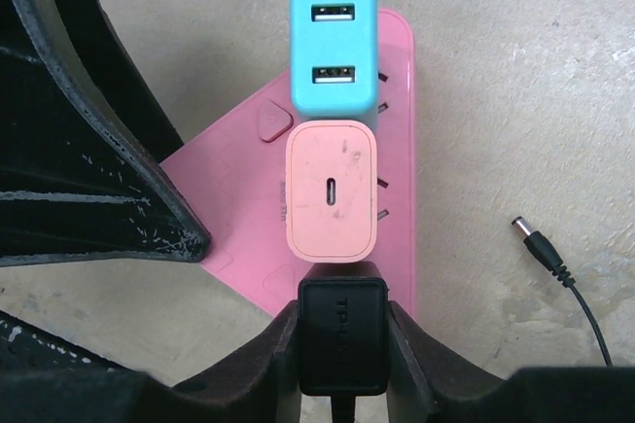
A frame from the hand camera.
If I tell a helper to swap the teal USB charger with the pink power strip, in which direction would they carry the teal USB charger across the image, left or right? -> left
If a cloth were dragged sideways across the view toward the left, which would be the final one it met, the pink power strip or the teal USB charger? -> the pink power strip
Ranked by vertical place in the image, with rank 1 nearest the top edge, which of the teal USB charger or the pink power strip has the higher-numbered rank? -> the pink power strip
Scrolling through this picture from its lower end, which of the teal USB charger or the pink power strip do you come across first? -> the pink power strip
